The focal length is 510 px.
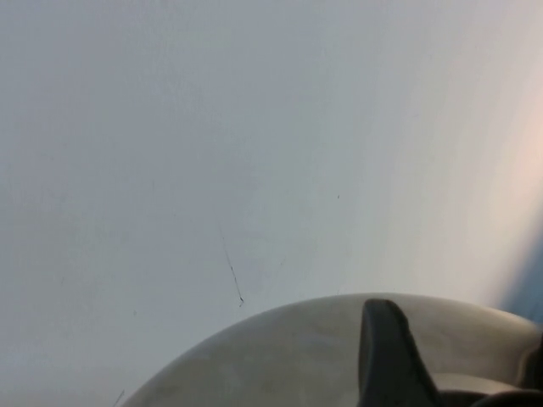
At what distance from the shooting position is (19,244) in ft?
1.093

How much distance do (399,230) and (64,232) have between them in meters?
0.487

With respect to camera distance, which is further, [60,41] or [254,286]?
[254,286]

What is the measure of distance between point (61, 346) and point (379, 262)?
1.492 ft

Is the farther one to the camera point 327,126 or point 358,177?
point 358,177

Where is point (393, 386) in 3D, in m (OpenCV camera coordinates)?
(0.019, 0.026, 0.077)

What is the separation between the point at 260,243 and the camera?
20.20 inches

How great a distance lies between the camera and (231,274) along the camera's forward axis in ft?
1.644

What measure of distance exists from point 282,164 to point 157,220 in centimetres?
13.7

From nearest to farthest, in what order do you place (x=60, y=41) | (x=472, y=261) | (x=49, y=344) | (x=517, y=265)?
1. (x=60, y=41)
2. (x=49, y=344)
3. (x=472, y=261)
4. (x=517, y=265)

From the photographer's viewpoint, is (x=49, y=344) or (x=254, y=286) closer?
(x=49, y=344)

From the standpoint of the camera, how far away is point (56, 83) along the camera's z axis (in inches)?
12.08

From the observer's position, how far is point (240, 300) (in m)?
0.531

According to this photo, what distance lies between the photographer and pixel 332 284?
2.150ft

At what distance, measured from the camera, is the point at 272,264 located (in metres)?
0.543

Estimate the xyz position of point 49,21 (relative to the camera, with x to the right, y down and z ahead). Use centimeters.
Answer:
(-12.3, -10.6, 29.0)

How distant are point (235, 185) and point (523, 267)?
41.41 inches

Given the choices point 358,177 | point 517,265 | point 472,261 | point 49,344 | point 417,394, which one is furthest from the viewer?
point 517,265

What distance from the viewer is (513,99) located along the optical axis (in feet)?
2.594

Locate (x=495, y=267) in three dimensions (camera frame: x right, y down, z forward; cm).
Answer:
(48.0, 12.1, 109.3)

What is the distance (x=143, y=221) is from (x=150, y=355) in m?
0.144

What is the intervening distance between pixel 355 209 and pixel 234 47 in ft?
0.940

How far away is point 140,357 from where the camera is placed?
0.462 metres
